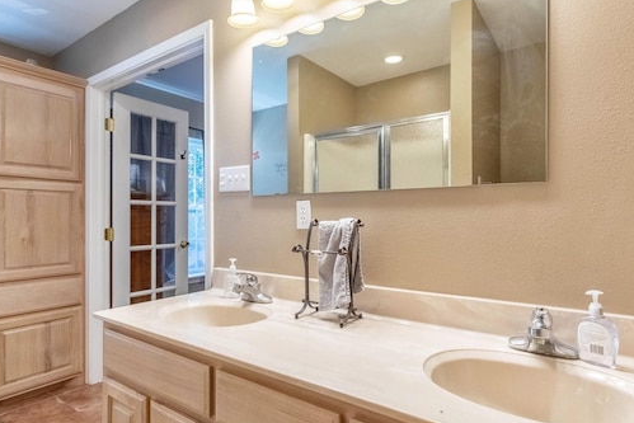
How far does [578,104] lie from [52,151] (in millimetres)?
2765

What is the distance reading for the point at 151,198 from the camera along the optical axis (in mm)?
2826

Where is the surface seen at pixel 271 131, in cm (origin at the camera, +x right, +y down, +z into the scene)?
(-20, -34, 157)

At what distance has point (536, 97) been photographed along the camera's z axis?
3.29ft

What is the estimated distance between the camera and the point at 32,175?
2.28 meters

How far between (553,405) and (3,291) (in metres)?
2.70

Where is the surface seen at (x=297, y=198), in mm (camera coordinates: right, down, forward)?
(-77, -52, 1492)

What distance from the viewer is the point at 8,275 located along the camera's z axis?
217 cm

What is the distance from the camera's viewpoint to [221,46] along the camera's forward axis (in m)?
1.75

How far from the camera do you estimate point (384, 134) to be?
1269 millimetres

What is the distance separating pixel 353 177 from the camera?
1339 millimetres

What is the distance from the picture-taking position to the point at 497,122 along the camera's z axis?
3.49 feet

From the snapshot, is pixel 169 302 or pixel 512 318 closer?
pixel 512 318

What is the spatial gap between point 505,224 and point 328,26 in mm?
963

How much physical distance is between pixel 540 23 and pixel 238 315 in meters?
1.36

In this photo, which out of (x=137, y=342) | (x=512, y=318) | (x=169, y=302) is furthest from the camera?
(x=169, y=302)

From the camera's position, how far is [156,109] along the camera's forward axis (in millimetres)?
2873

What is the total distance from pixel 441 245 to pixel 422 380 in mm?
488

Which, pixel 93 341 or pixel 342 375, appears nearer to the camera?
pixel 342 375

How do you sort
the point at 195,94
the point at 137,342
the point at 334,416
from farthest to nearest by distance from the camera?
the point at 195,94 → the point at 137,342 → the point at 334,416

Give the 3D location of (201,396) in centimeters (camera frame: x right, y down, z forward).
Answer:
(-31, 49, 99)

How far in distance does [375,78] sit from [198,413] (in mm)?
1176

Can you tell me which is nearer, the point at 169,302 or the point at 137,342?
the point at 137,342
